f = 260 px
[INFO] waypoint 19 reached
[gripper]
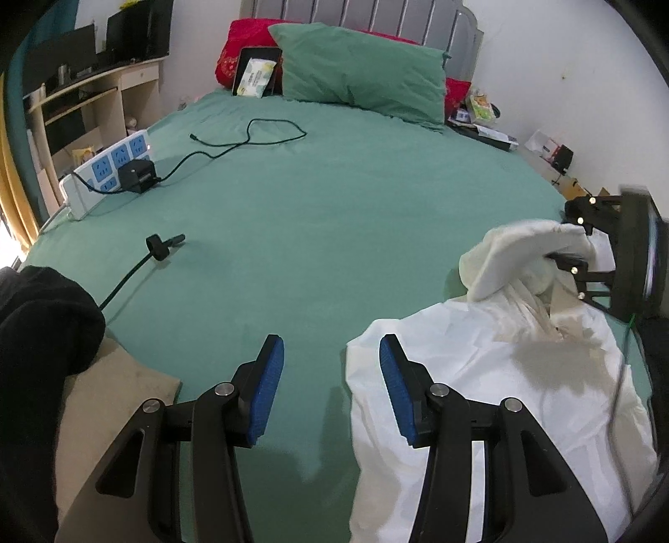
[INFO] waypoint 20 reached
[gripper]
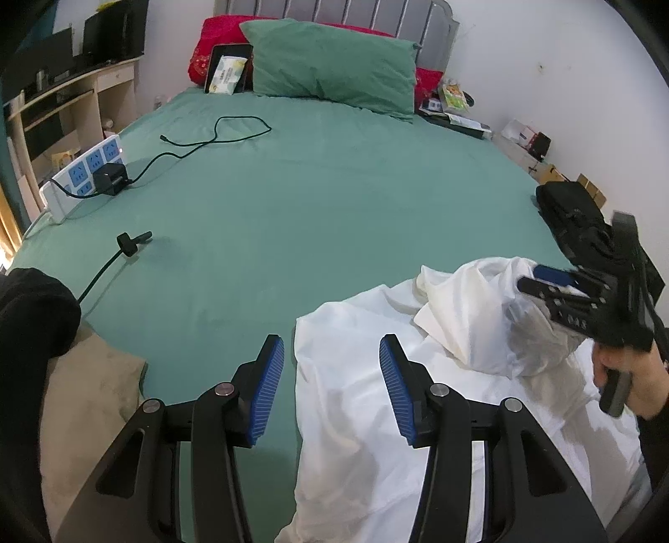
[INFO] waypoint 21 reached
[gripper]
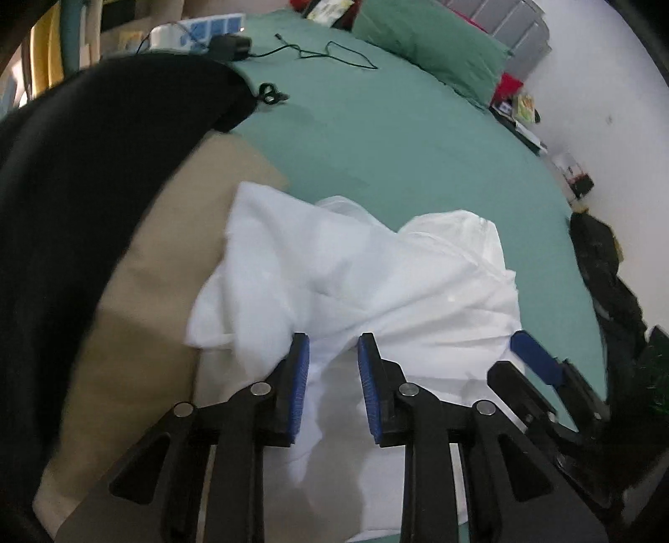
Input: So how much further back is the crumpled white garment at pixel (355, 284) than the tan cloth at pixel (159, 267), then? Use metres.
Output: 0.044
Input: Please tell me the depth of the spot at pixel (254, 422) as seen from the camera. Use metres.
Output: 0.063
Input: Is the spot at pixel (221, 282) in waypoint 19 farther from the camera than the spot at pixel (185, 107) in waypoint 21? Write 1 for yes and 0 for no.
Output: 1
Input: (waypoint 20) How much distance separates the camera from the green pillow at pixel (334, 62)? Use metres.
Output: 0.683
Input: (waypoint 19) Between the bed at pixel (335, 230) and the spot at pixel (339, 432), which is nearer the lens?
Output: spot at pixel (339, 432)
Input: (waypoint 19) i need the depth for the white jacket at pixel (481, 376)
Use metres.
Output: 0.178
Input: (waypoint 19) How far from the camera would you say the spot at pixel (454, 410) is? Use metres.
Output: 0.062
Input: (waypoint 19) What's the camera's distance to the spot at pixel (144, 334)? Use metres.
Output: 0.168
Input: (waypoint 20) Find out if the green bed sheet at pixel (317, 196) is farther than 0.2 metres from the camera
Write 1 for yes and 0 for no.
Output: 1
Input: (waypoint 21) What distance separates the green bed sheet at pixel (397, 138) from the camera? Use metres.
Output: 0.300
